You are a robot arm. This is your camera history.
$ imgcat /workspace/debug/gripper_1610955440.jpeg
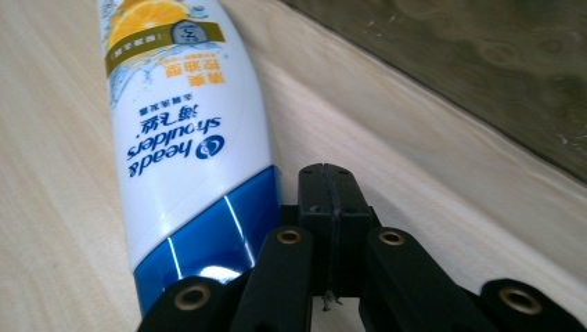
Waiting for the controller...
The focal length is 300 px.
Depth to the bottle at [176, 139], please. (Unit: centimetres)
11.0 cm
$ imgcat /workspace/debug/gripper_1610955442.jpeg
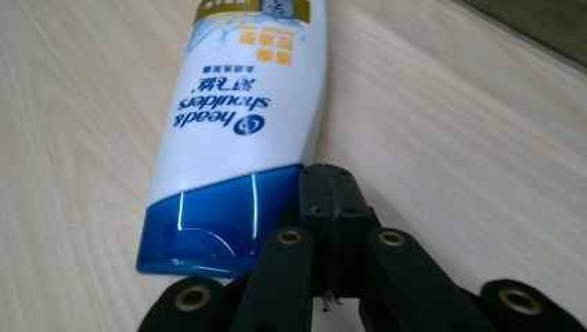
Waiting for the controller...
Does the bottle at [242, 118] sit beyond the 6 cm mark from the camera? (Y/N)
Y
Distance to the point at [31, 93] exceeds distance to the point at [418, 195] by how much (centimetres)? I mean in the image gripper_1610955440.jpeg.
5.2 cm
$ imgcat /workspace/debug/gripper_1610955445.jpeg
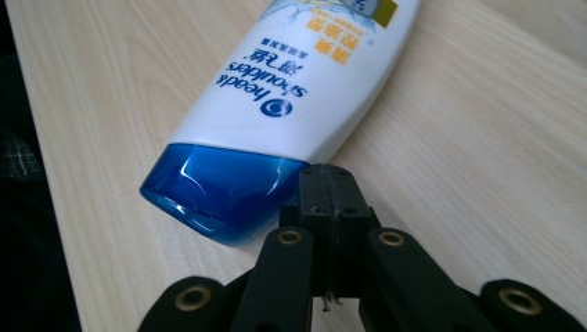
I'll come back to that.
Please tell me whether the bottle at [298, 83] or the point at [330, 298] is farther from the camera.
The bottle at [298, 83]
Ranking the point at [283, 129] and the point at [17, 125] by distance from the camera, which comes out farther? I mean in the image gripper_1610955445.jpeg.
The point at [17, 125]
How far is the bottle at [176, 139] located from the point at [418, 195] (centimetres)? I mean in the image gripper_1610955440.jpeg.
9.4 cm
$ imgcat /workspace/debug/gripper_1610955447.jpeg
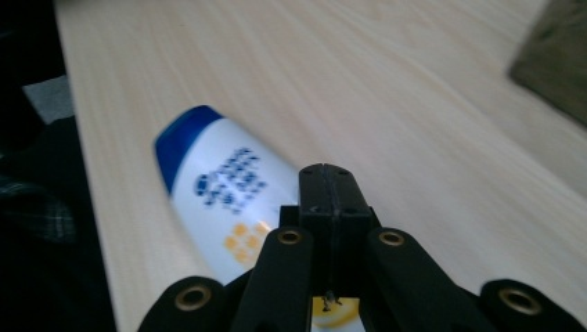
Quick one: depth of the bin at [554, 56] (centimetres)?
15.6 cm
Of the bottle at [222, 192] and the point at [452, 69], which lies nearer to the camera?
The bottle at [222, 192]
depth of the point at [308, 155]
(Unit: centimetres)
18.0 cm
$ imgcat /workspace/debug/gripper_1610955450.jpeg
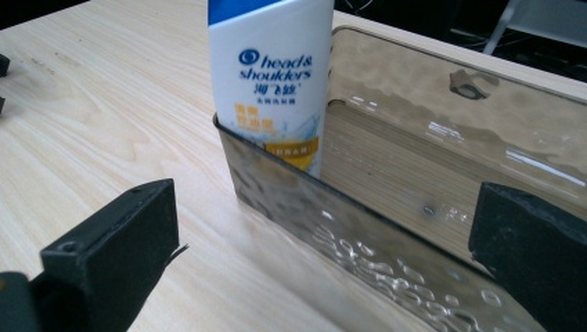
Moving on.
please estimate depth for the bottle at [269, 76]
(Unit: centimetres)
13.6 cm
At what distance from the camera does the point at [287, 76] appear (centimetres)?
13.6 cm
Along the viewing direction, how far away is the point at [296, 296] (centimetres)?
18.6 cm
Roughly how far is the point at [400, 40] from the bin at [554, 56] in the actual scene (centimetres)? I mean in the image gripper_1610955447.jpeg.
9.1 cm
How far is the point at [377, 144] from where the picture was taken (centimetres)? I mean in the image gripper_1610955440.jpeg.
12.7 cm
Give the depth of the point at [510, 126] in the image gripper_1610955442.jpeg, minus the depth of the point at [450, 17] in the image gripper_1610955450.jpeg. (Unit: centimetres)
-113.6 cm
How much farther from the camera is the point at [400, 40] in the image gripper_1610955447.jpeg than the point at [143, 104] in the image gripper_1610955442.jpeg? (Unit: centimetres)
6.2 cm
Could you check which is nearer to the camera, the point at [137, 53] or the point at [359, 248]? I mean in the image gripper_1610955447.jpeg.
The point at [359, 248]
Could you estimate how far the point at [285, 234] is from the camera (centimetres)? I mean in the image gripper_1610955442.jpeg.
7.2 cm
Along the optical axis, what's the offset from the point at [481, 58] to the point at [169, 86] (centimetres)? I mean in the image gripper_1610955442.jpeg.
2.3 cm
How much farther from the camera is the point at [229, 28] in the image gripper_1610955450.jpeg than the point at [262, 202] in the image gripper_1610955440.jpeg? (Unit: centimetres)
3.6 cm
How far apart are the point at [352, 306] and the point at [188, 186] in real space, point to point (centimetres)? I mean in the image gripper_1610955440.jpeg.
6.5 cm
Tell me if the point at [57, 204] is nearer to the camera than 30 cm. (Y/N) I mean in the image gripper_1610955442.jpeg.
Y
